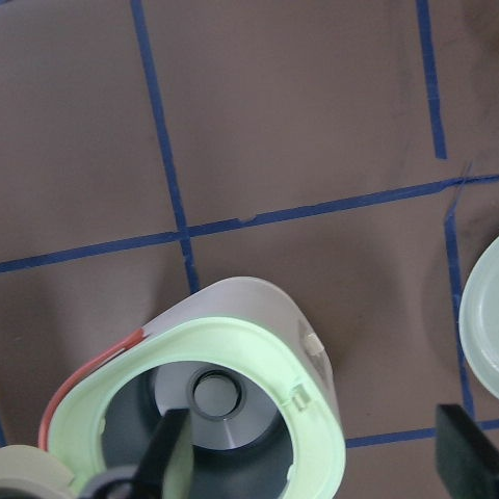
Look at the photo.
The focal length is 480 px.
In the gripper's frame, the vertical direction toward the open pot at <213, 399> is down.
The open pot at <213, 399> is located 282 millimetres from the end effector's fingertips.
